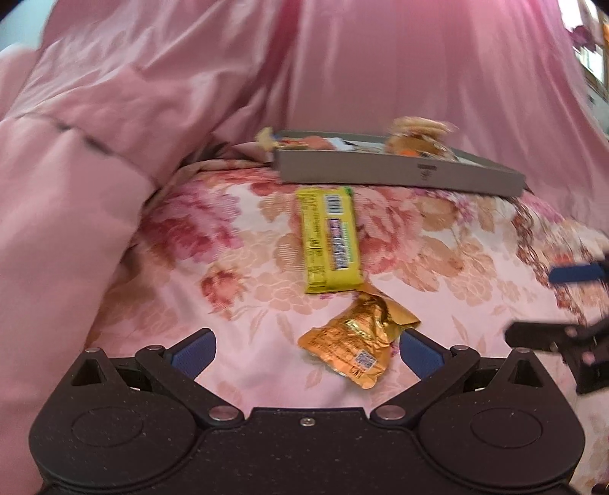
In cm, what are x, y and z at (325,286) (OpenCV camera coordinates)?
(1.6, 2.1, 25.1)

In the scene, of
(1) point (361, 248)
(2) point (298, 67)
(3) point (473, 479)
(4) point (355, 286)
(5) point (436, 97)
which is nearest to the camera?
(3) point (473, 479)

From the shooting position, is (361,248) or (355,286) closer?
(355,286)

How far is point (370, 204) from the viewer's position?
292mm

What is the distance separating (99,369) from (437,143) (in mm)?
383

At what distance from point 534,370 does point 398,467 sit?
0.197 ft

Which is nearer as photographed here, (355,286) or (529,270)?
(355,286)

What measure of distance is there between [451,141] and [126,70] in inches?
24.00

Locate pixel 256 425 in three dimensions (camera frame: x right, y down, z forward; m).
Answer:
(-0.011, 0.037, 0.056)

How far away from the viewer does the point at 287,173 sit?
0.288 metres

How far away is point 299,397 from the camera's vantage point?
16.1 cm

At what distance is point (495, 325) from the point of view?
0.218 meters

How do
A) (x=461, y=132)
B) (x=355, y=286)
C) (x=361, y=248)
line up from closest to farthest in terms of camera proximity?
(x=355, y=286) < (x=361, y=248) < (x=461, y=132)

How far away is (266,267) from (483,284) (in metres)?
0.228

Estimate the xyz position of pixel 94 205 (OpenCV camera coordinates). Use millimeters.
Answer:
(-157, -43, 164)

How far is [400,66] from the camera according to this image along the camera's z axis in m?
0.435

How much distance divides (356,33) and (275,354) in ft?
1.705

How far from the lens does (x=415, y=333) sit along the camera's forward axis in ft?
0.409

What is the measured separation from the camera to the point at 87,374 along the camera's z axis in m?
0.067

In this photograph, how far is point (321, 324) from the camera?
0.220 meters

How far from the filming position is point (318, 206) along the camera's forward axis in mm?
276

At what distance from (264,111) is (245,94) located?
47mm

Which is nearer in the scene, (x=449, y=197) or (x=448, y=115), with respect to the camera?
(x=449, y=197)
